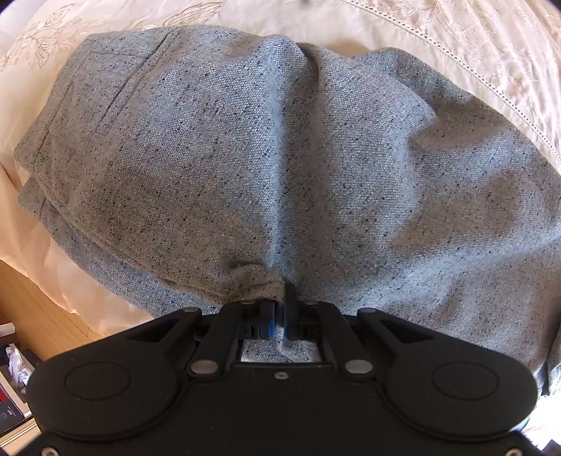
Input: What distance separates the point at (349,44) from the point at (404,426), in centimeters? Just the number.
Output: 35.3
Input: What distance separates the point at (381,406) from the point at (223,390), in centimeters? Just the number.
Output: 3.7
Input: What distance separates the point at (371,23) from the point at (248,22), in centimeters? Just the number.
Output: 16.4
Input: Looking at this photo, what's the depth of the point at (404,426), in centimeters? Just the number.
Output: 3.9
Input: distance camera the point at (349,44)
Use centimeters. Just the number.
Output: 26.0
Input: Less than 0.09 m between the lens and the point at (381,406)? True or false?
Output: True.
